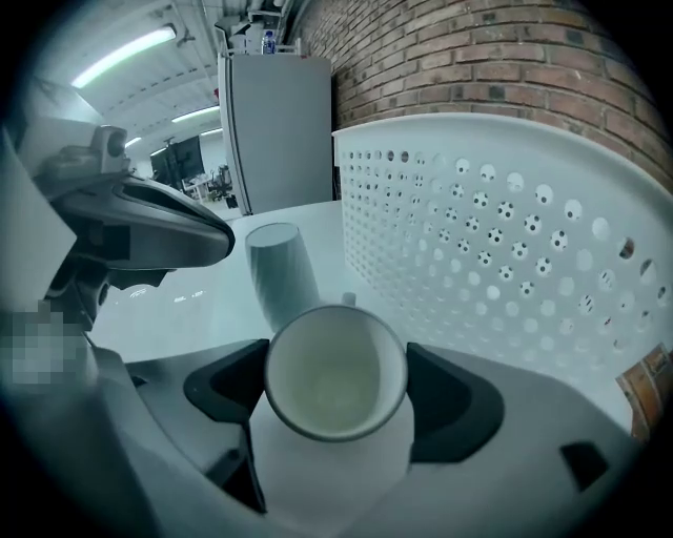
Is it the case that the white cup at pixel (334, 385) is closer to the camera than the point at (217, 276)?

yes

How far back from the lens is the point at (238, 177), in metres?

0.651 m

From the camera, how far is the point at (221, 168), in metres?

3.589 m

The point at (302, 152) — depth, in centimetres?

72.1 cm

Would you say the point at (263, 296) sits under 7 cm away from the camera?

no

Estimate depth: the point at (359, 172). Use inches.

6.4 in

